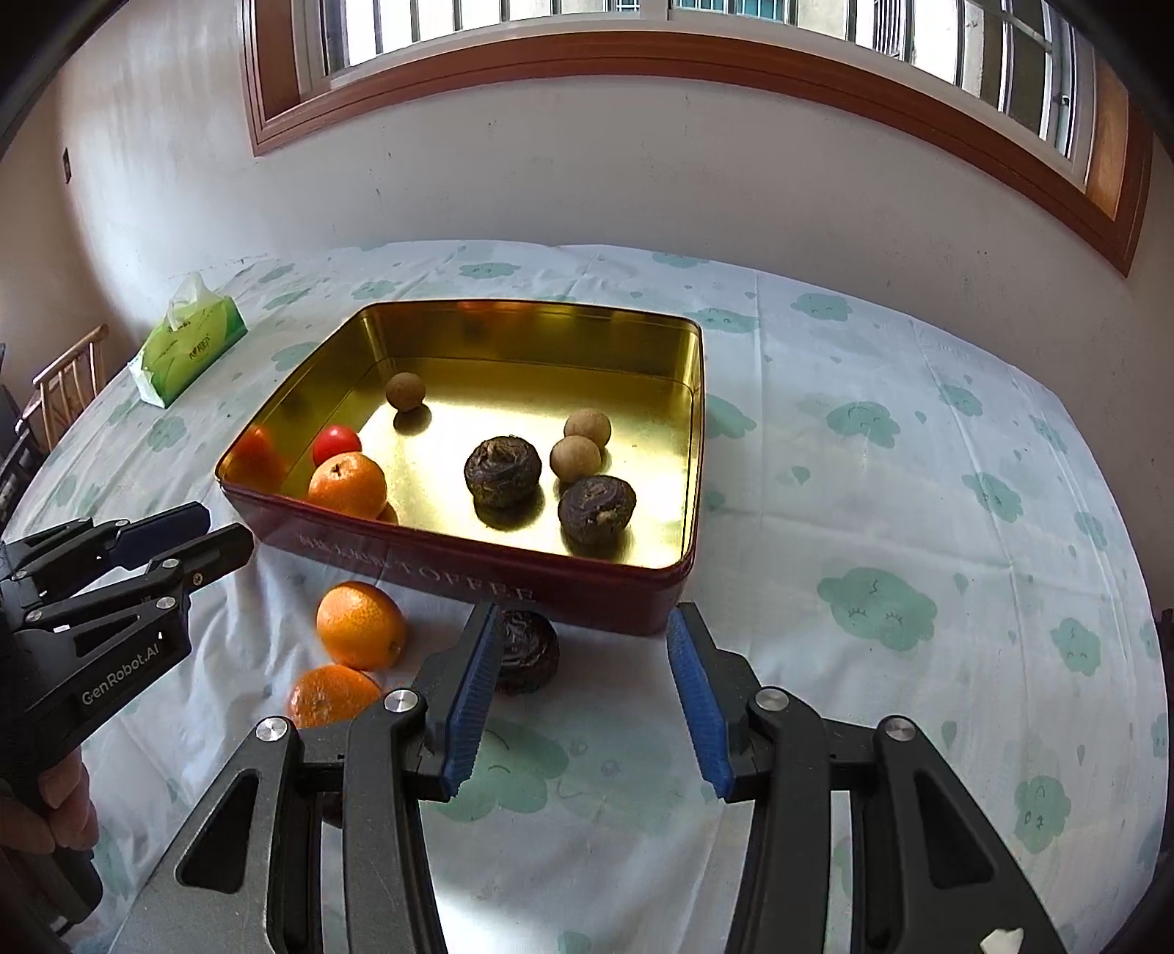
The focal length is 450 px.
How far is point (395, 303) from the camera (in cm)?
27.9
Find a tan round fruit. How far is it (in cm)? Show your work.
Location: (577, 459)
Edge pixels: (551, 468), (597, 447)
Apparent size = √((597 − 551)² + (468 − 447)²) = 51 px
True size ≈ 2.5 cm
Depth = focal length × true size ÷ apparent size = 450 × 2.5 ÷ 51 = 22.1 cm
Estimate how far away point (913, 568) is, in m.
0.196
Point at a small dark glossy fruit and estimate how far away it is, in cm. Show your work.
Location: (503, 468)
Edge pixels: (467, 487), (538, 455)
Apparent size = √((538 − 467)² + (487 − 455)²) = 78 px
True size ≈ 3.8 cm
Depth = focal length × true size ÷ apparent size = 450 × 3.8 ÷ 78 = 21.9 cm
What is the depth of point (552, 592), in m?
0.166
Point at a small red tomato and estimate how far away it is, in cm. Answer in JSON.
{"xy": [336, 439], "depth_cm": 22.3}
